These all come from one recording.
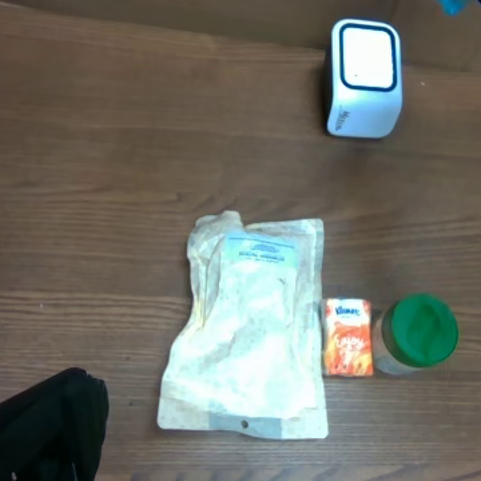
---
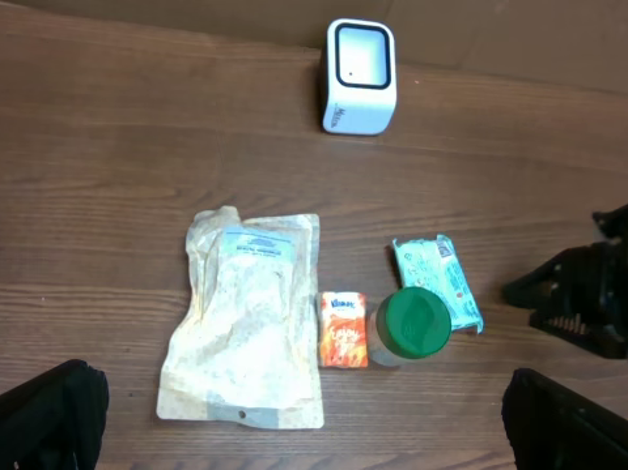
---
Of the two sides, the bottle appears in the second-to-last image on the right.
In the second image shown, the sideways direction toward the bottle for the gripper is right.
